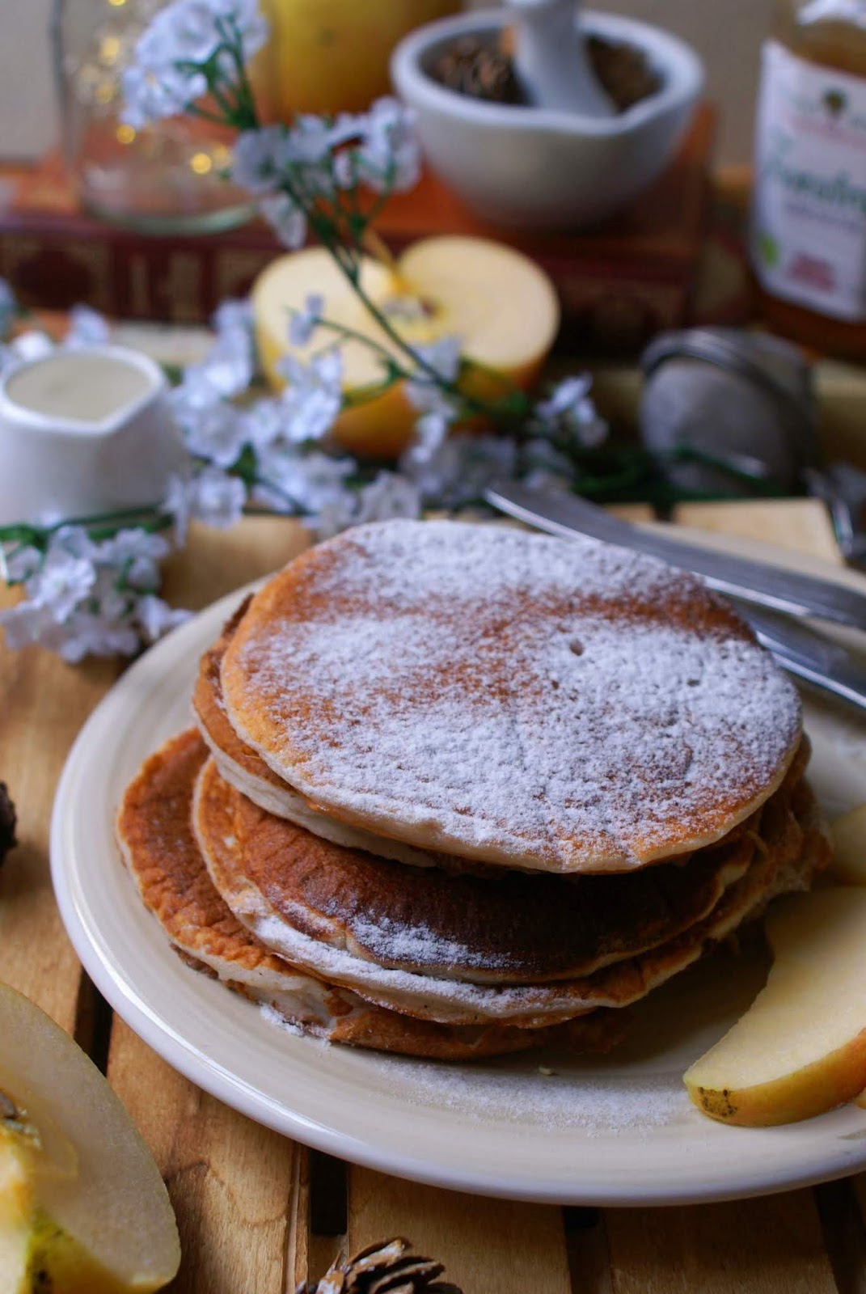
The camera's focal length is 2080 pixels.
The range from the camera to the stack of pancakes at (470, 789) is 15.5 in.
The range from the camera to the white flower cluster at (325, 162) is 20.6 in.
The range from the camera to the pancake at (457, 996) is 15.2 in.
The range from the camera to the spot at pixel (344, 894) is 15.6 in.
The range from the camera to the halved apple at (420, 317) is 24.7 in.
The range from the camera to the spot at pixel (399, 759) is 15.7 in.
